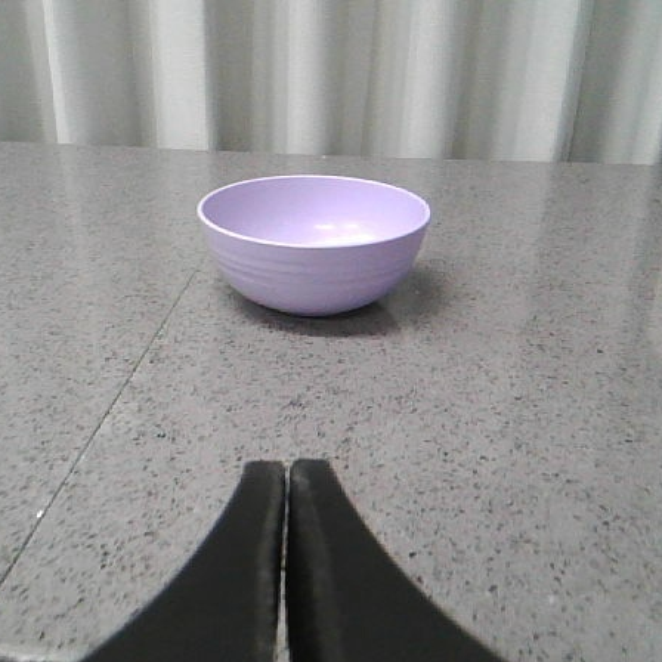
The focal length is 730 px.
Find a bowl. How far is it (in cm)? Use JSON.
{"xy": [308, 262], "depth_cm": 36.5}
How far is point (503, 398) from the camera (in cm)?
34.4
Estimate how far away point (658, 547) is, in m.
0.257
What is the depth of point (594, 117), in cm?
77.5
